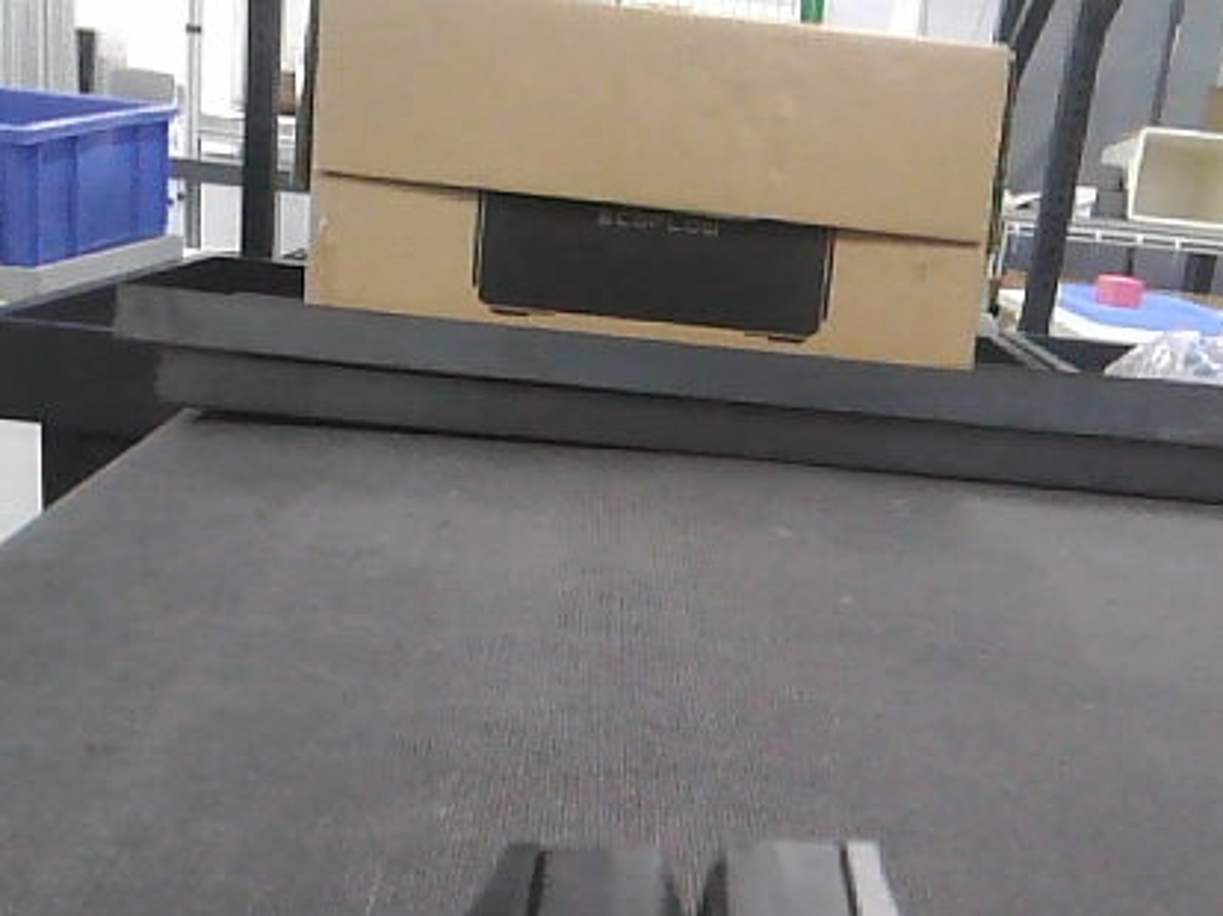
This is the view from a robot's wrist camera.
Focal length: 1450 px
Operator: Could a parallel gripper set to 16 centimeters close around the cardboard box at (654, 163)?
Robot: no
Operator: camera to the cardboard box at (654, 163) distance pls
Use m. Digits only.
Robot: 0.967
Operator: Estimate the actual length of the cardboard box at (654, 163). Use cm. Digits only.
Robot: 46.2
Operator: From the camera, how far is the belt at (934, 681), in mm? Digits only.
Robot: 650
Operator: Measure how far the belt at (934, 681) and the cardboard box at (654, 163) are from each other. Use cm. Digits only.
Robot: 46.1
